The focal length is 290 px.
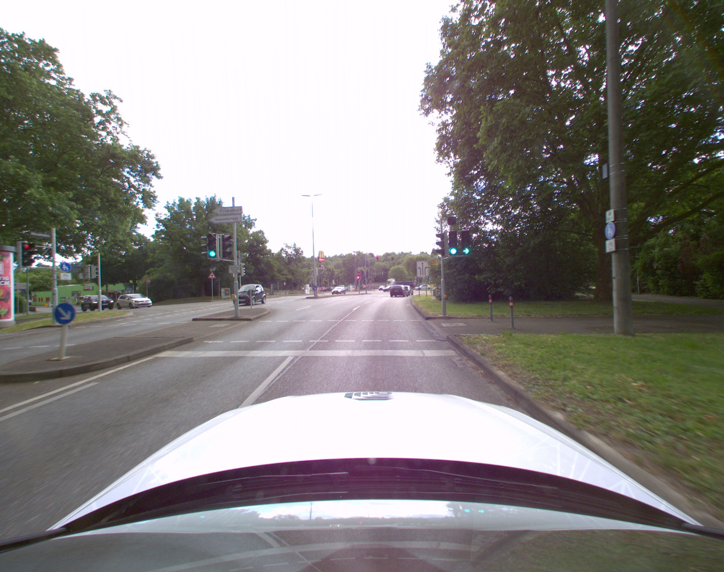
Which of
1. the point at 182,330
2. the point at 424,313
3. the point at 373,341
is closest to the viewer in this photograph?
the point at 373,341

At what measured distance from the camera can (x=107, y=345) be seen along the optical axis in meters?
6.72

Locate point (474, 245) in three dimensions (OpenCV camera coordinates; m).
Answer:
(7.34, -2.62, 18.91)

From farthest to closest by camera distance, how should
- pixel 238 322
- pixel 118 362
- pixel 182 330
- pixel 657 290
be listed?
pixel 657 290 → pixel 238 322 → pixel 182 330 → pixel 118 362

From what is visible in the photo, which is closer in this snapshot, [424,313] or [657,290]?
[424,313]

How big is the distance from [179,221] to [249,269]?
426 inches

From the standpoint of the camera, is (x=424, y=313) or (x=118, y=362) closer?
(x=118, y=362)

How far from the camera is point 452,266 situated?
20.9m

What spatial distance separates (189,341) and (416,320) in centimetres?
776

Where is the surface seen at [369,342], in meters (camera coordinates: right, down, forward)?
(0.20, 1.41, 7.39)

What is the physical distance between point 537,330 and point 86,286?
99882mm

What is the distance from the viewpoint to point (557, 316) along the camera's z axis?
11.7 meters

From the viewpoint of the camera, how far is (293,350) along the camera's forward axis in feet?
21.6

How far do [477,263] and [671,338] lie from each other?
1474 cm

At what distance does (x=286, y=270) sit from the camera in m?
53.0

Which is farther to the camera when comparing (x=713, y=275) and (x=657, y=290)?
(x=657, y=290)

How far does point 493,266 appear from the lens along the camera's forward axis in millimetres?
19039

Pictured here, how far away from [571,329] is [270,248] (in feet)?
158

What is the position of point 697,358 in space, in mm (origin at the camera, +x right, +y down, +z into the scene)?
(5295, 1128, 4559)

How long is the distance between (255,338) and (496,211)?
16960 millimetres

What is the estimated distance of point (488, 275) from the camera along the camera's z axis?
1759 cm

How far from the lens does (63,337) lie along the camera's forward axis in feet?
31.4

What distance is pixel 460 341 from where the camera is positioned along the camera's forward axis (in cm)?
677
